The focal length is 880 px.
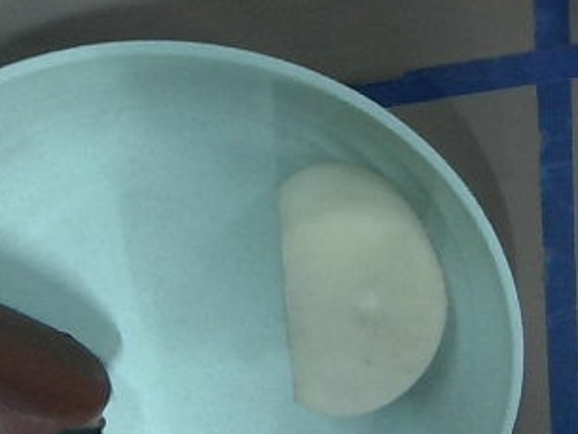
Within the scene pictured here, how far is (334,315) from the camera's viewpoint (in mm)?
223

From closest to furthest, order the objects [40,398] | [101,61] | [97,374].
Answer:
[101,61] < [40,398] < [97,374]

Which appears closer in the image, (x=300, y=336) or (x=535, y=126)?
(x=300, y=336)

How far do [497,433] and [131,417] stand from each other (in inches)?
4.34

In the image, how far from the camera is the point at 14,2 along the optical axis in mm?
225

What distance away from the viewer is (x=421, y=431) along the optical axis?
0.918 feet

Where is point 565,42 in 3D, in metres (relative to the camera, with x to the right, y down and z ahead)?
(0.077, -0.048, 0.240)

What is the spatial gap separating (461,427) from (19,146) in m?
0.153

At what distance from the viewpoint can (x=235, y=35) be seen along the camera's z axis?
9.16 inches

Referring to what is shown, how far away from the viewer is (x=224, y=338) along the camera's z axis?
10.56 inches

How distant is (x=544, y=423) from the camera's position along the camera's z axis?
0.968 ft

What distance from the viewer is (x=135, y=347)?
10.53 inches

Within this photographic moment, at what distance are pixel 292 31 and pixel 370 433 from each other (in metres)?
0.131

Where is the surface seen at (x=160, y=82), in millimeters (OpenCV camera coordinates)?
(-33, -34, 223)

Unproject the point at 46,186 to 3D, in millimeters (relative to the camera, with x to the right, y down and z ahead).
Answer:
(-67, -9, 243)

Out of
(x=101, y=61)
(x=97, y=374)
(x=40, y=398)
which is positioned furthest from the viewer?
(x=97, y=374)

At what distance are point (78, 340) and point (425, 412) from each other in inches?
4.24

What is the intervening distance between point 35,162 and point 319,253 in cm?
8.2

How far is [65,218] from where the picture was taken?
24.8cm

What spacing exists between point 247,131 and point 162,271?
0.050 metres

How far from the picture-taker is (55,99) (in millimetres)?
224

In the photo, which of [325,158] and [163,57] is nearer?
[163,57]
